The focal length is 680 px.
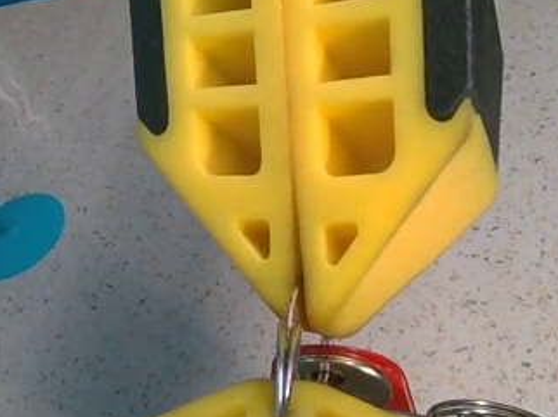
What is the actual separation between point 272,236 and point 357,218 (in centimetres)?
1.3

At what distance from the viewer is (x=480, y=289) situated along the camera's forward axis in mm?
346

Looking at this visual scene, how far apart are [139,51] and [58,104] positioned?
49.6 centimetres

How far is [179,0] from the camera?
100mm

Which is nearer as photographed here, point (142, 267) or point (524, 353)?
point (524, 353)

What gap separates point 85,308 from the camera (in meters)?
0.410

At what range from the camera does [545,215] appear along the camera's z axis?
0.365 metres

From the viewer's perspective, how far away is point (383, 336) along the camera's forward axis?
1.130 ft

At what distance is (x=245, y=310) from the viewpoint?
37.8cm

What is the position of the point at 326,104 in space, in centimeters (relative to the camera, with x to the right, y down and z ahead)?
(0.7, -1.4, 9.2)

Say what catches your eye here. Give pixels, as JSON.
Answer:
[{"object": "red tag", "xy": [350, 369]}, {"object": "keyring", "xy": [285, 362]}]

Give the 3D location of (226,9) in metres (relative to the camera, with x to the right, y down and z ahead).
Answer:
(-0.008, -0.032, 0.106)

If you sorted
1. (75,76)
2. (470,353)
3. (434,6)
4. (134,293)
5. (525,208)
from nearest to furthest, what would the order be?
1. (434,6)
2. (470,353)
3. (525,208)
4. (134,293)
5. (75,76)

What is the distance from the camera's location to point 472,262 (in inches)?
14.09

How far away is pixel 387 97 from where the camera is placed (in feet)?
0.293

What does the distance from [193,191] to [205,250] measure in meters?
0.315

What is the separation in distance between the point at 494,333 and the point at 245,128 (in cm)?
26.3

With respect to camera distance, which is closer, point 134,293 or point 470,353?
point 470,353
